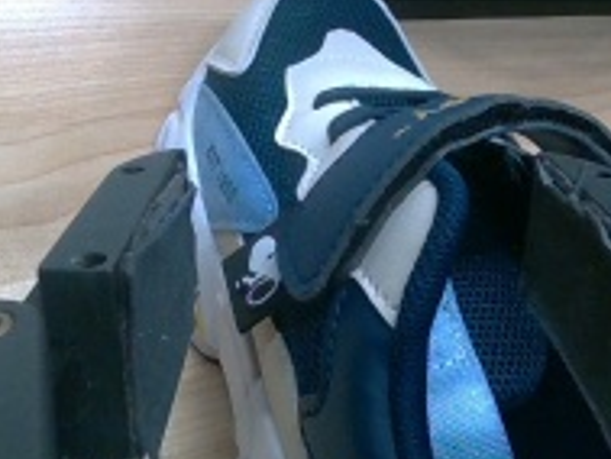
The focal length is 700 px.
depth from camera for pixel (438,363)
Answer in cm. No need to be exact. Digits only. 14
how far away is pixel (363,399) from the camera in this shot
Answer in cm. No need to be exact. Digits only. 11
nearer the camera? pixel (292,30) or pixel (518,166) pixel (518,166)
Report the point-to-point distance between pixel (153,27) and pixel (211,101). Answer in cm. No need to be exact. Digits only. 7
